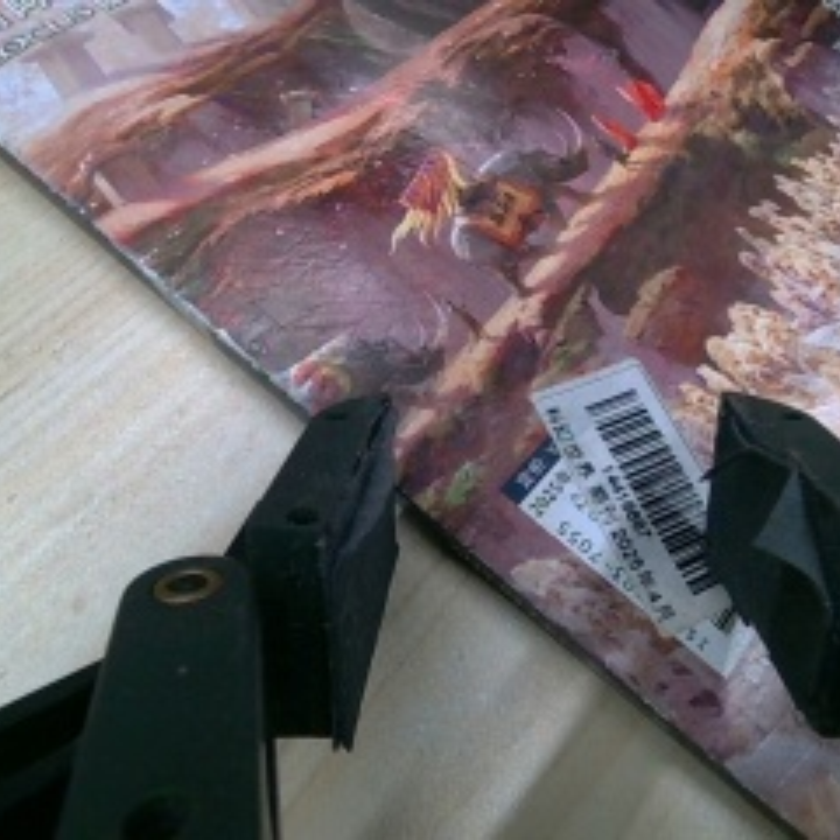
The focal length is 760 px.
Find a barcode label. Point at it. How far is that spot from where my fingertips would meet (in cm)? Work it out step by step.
Where the fingertips would meet: at (558, 471), depth: about 11.4 cm
Barcode label: at (638, 502), depth: about 11.4 cm
Ahead = object depth - fingertip depth = 11.4 - 11.4 = 0.0 cm
Right of the fingertips: about 1.2 cm
Down from the fingertips: about 0.5 cm
Straight-line distance = sqrt(ahead^2 + right^2 + down^2) = sqrt(0.0^2 + 1.2^2 + 0.5^2) = 1.3 cm
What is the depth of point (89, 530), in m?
0.106
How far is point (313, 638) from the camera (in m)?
0.069
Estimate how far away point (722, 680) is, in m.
0.106
